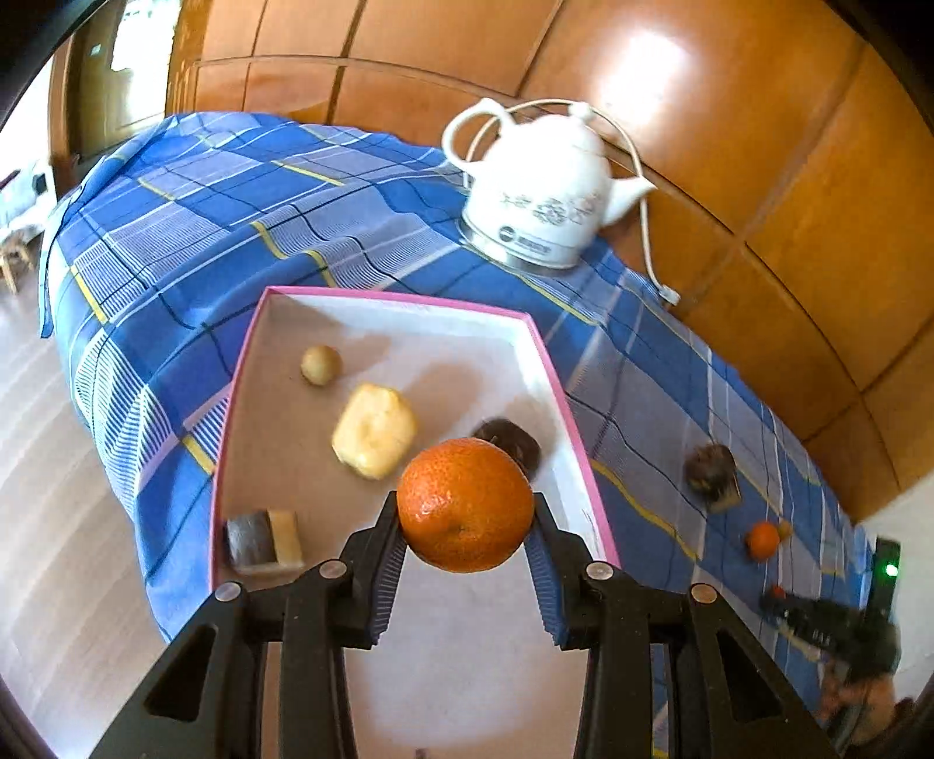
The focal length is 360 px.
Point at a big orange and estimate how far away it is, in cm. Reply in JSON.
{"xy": [465, 496], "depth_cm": 9.2}
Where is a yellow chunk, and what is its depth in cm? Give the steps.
Position in the image: (374, 433)
Endpoints: (355, 470), (395, 390)
Span in pixels = √((395 − 355)² + (470 − 390)²) = 89 px
True span ≈ 4.4 cm
Distance from the camera = focal length × true span / span in pixels = 360 × 4.4 / 89 = 17.8 cm
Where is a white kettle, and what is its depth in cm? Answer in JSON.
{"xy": [543, 193], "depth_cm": 29.2}
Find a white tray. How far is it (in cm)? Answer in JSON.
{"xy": [465, 673], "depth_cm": 13.5}
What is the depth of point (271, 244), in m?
0.25
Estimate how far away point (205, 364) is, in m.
0.17
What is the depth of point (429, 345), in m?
0.24
